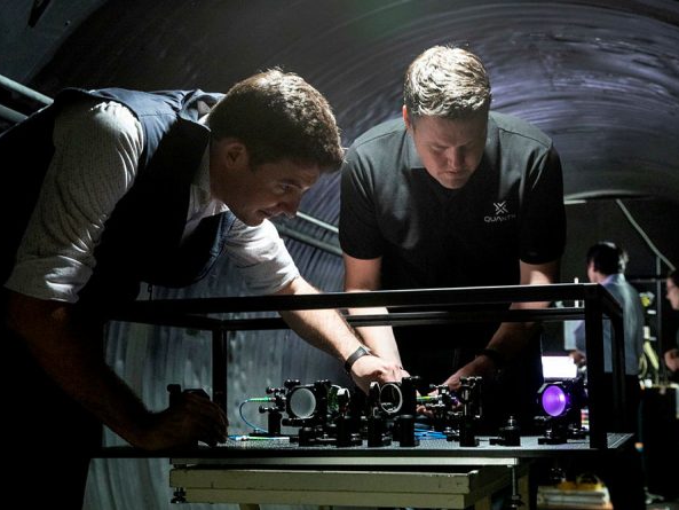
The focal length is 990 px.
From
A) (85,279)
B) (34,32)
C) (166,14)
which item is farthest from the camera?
(166,14)

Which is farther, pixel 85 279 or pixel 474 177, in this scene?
pixel 474 177

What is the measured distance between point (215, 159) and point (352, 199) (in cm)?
134

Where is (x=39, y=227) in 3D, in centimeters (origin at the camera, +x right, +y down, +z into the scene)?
(-74, -7, 249)

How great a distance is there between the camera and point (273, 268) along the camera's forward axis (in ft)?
11.3

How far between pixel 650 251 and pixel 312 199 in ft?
24.7

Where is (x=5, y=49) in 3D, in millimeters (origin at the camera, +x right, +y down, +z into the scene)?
(-1117, -685, 3352)

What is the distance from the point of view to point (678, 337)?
25.7 ft

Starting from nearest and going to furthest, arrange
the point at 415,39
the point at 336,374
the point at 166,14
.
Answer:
1. the point at 166,14
2. the point at 415,39
3. the point at 336,374

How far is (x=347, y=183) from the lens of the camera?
4181mm

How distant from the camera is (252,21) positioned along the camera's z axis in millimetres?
4791

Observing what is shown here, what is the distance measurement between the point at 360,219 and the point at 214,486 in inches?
67.9

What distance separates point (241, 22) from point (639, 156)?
6566mm

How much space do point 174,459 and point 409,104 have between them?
1677 millimetres

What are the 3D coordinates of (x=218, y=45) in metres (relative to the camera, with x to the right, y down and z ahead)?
(-0.58, -1.01, 4.79)

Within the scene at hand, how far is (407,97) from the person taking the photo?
3.77 m

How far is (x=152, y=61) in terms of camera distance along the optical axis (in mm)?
4415

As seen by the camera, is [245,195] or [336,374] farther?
[336,374]

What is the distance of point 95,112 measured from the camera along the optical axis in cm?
255

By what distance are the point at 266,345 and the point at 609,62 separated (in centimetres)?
303

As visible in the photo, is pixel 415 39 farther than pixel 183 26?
Yes

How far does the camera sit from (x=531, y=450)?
7.91 ft

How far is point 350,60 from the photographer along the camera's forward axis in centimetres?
575
